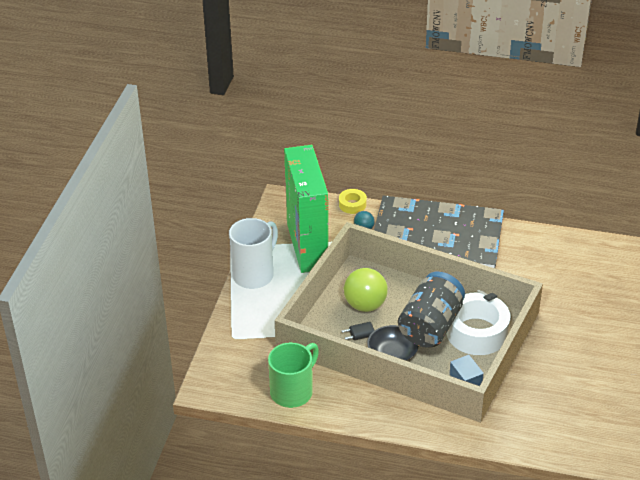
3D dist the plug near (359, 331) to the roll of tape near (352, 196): 0.40m
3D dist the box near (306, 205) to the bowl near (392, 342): 0.30m
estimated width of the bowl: 0.05m
